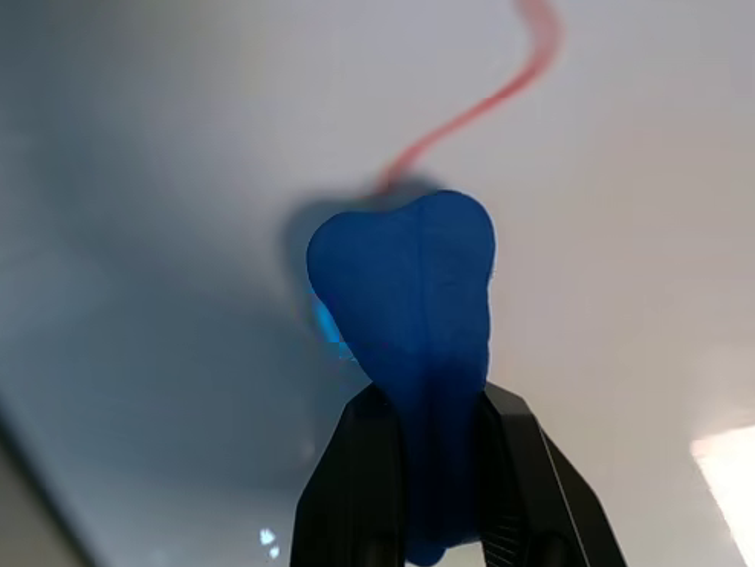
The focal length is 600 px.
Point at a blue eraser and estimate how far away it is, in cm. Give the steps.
Location: (401, 275)
Endpoints: (391, 211), (467, 542)
Size in the image = √((467 - 391)² + (542 - 211)²) = 340 px
Real size ≈ 7.1 cm
Distance = focal length · real size / size in the image = 600 · 7.1 / 340 = 12.5 cm
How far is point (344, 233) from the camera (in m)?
0.125
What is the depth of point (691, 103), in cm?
13.5
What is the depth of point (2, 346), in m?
0.154
